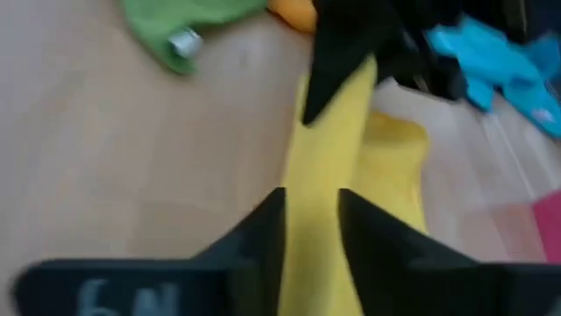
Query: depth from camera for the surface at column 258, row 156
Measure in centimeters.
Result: I'd say 18.0 centimeters.
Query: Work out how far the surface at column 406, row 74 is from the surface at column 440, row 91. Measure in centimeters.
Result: Around 3.6 centimeters.
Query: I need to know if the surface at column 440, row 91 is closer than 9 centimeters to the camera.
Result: no
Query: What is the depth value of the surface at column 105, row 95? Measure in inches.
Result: 6.1 inches or so.
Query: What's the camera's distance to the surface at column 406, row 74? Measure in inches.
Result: Approximately 7.3 inches.
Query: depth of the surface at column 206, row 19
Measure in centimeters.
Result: Depth: 20.4 centimeters.
